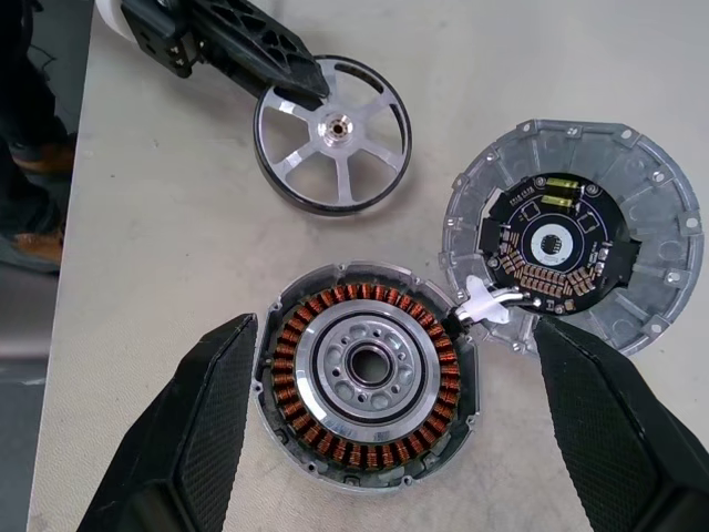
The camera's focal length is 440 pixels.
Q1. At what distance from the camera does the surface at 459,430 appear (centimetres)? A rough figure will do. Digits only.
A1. 16

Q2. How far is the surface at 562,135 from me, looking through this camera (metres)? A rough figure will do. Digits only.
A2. 0.15

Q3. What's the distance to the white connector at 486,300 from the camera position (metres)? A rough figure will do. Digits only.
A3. 0.17

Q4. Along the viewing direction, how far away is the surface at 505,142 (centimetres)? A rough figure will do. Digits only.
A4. 16

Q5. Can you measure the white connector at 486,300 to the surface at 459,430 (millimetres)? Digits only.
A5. 51

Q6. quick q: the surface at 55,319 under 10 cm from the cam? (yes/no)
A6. no

